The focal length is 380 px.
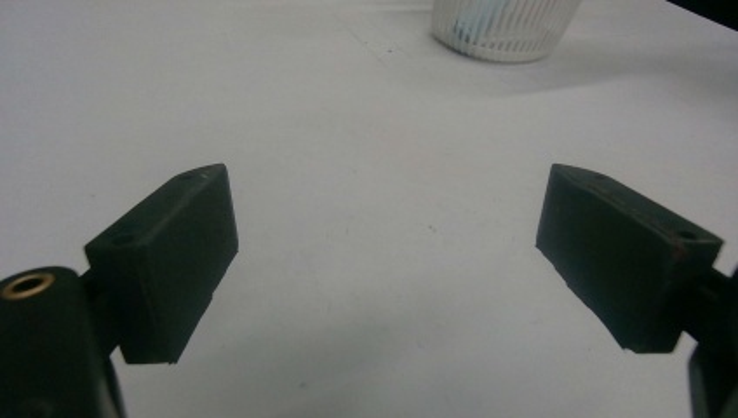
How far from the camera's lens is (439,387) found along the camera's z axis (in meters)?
0.138

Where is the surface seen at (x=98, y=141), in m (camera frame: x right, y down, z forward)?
(-0.148, -0.037, 0.204)

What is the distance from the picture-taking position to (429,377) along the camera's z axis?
0.461 ft

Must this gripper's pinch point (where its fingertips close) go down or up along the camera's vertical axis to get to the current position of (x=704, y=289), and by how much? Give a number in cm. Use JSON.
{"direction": "down", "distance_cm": 1.9}

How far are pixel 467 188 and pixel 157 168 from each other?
0.552ft

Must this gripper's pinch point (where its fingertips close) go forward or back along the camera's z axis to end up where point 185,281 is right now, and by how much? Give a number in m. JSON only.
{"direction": "back", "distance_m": 0.033}

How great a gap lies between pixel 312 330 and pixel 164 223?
0.091 m

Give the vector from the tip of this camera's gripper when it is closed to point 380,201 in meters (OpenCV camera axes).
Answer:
(0.001, 0.000, 0.093)

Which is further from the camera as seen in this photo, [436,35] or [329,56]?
[436,35]

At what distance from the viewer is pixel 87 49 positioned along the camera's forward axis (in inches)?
10.49

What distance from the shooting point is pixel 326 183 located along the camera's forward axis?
8.05 inches

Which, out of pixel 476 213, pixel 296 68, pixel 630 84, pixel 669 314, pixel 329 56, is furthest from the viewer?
pixel 630 84

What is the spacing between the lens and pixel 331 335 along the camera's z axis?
5.78 inches

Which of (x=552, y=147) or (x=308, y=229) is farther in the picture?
(x=552, y=147)

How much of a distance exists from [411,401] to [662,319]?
8.9 cm

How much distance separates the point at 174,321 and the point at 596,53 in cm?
45.6

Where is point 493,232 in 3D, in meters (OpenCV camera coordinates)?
(0.064, 0.012, 0.195)

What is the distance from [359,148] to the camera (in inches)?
9.00

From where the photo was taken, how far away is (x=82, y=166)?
0.625ft

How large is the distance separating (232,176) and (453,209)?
11.9 centimetres

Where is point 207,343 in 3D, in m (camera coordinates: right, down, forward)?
(-0.060, 0.050, 0.139)

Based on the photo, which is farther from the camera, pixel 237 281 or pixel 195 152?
pixel 195 152

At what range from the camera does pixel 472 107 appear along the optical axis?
28.0 cm

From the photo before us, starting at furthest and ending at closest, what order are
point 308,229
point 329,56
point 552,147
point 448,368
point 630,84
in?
point 630,84 > point 329,56 > point 552,147 > point 308,229 > point 448,368

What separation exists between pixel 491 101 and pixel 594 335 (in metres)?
0.187

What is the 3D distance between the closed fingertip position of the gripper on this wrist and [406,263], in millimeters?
74

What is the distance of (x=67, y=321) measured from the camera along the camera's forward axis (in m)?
0.054
